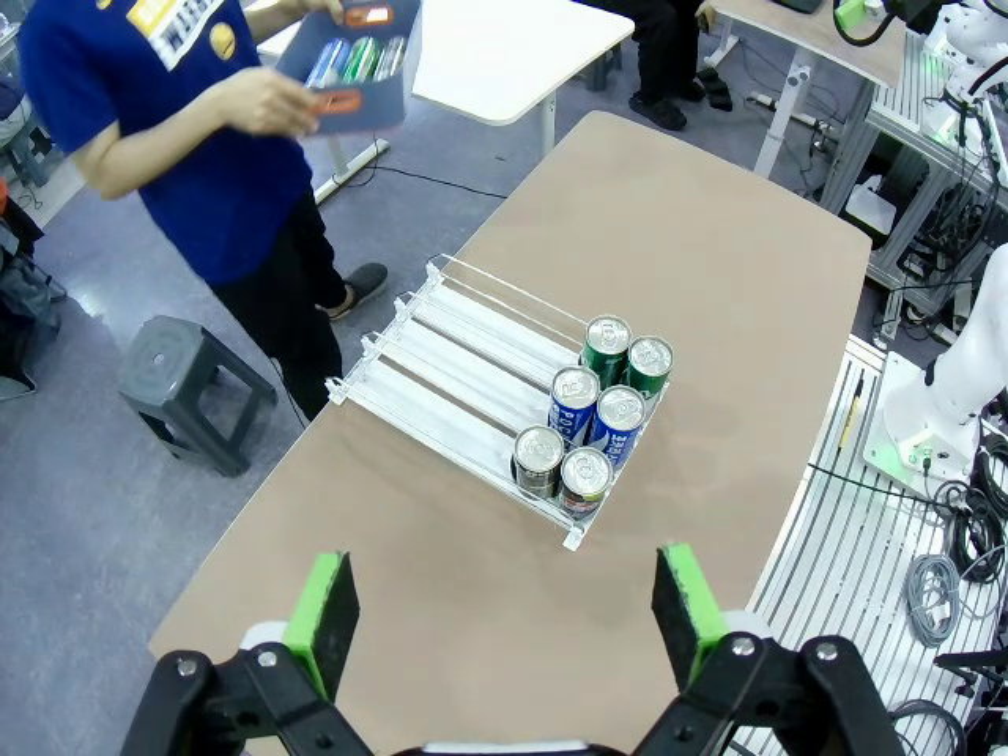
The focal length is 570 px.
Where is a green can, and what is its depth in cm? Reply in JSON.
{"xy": [607, 334], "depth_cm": 61.8}
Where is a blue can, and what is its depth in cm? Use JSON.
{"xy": [618, 421], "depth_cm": 56.8}
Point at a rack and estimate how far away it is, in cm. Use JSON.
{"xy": [466, 358], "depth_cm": 76.4}
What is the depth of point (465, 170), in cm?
225.2
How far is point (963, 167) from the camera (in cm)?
121.9
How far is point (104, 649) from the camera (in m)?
1.322
